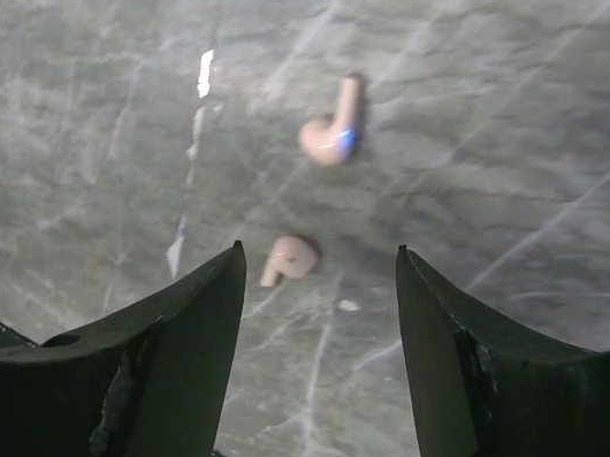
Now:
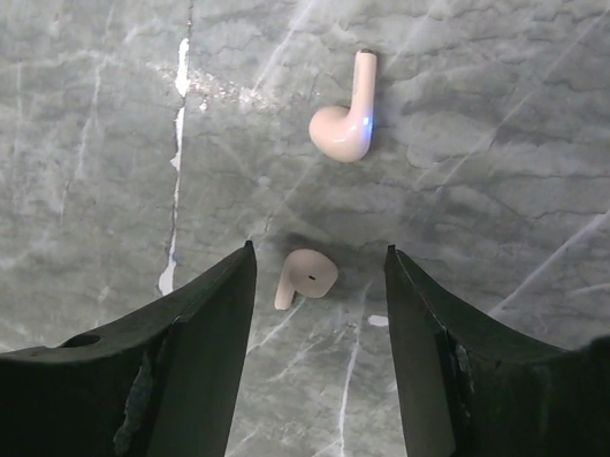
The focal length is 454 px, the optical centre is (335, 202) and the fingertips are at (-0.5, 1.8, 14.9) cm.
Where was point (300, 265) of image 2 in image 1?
[286, 249]
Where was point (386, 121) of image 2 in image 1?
[364, 135]
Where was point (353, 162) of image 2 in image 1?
[335, 167]
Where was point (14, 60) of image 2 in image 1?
[70, 54]
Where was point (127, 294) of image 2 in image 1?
[140, 260]
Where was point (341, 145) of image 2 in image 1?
[324, 152]
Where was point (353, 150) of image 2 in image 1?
[334, 156]
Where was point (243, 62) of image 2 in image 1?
[254, 75]
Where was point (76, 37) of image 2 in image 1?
[122, 41]
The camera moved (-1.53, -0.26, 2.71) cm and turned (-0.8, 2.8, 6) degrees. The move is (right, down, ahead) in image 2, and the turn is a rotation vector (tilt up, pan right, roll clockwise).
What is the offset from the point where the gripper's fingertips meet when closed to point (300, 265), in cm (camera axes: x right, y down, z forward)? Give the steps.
Match in image 1: (286, 249)
Lens distortion: small
With the camera's turn undone = (286, 249) rotated by (0.8, -2.8, -6) degrees = (268, 249)
Shift in x = 268 - 300 = -32 px
Pixels from centre = 268 - 335 = -67 px
Depth = (focal length * move right - pixels from centre * move ahead) / shift = (454 * (-1.53) - (-67) * 2.71) / (-32) = (-694.62 - (-181.57)) / (-32) = -513.05 / (-32) = 16.0 cm
Right of the camera = (x - centre x) * depth / focal length = (300 - 335) * 16.0 / 454 = -1.2 cm
Down from the camera = (y - centre y) * depth / focal length = (265 - 202) * 16.0 / 454 = 2.2 cm
From the fingertips = (right, down, depth) - fingertips = (-1.2, 2.2, 16.0) - (-0.5, 1.8, 14.9) = (-0.7, 0.4, 1.1) cm
If I closed now, would that point be between the fingertips? maybe
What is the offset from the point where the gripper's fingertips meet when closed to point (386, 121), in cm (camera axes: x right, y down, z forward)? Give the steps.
Match in image 1: (364, 135)
Lens distortion: small
With the camera's turn undone = (364, 135) rotated by (0.8, -2.8, -6) degrees = (334, 127)
Shift in x = 334 - 386 = -52 px
Pixels from centre = 334 - 335 = -1 px
Depth = (focal length * move right - pixels from centre * move ahead) / shift = (454 * (-1.53) - (-1) * 2.71) / (-52) = (-694.62 - (-2.71)) / (-52) = -691.91 / (-52) = 13.3 cm
Right of the camera = (x - centre x) * depth / focal length = (386 - 335) * 13.3 / 454 = 1.5 cm
Down from the camera = (y - centre y) * depth / focal length = (121 - 202) * 13.3 / 454 = -2.4 cm
From the fingertips = (right, down, depth) - fingertips = (1.5, -2.4, 13.3) - (-0.5, 1.8, 14.9) = (2.0, -4.2, -1.6) cm
If I closed now, would that point be between the fingertips? no
